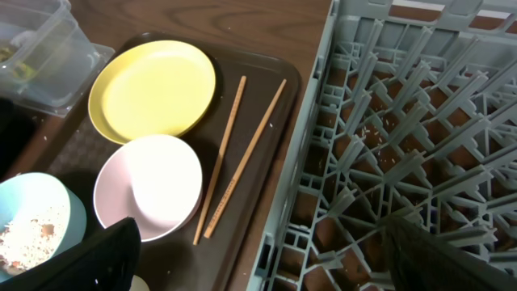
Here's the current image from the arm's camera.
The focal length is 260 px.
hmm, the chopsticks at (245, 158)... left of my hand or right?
left
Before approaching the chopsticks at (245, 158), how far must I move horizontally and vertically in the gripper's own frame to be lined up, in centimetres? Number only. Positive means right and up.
[-1.4, -8.5]
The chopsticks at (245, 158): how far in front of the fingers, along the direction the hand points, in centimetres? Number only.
22.5
